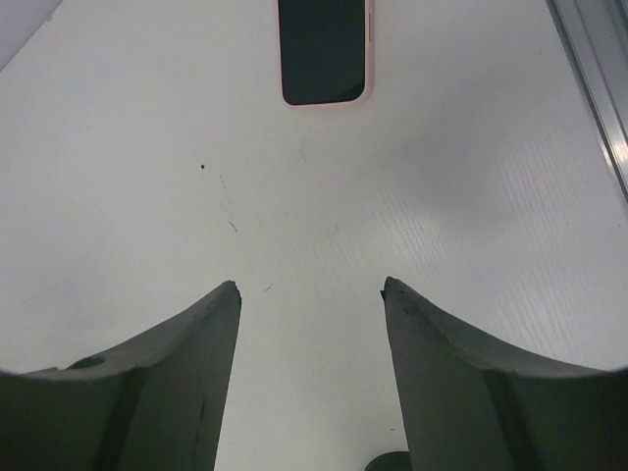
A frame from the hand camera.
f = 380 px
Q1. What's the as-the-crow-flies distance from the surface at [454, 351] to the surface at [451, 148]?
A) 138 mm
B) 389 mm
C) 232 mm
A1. C

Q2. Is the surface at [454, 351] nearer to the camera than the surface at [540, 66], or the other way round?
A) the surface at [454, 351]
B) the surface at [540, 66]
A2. A

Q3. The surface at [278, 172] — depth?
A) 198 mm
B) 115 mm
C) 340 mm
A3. C

